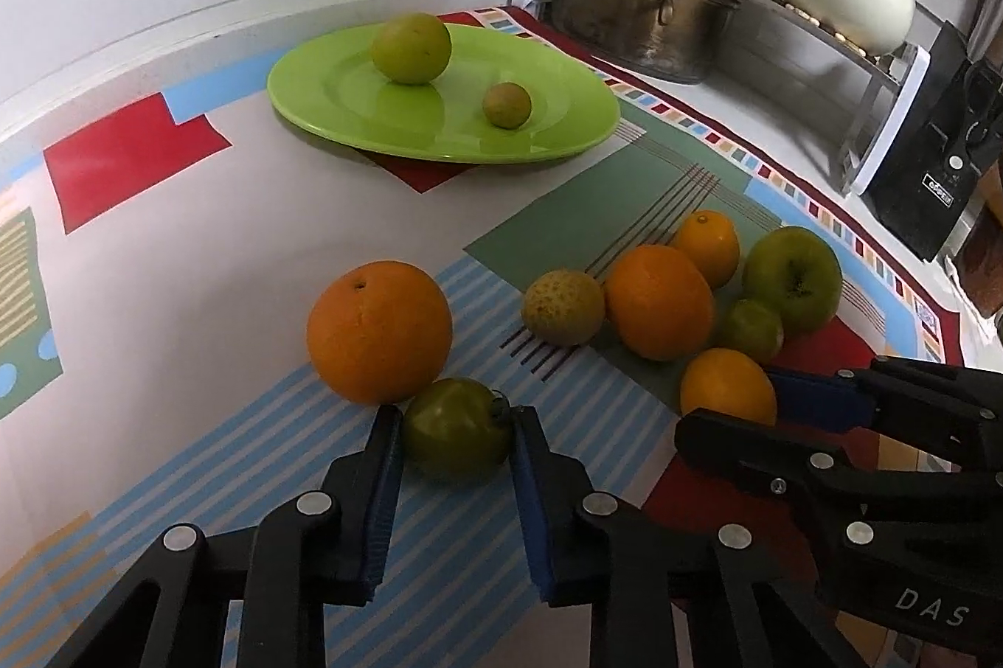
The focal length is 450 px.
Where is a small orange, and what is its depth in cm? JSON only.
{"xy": [726, 388], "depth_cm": 12.1}
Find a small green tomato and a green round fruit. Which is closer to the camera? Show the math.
Small green tomato: at (456, 427), depth ≈ 10.5 cm
Green round fruit: at (411, 47), depth ≈ 23.7 cm
Compare the depths: 10.5 < 23.7
Closer to the camera: small green tomato
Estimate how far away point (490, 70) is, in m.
0.297
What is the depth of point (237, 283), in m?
0.157
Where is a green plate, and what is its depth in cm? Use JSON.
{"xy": [329, 97], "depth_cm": 23.7}
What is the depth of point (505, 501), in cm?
11.8
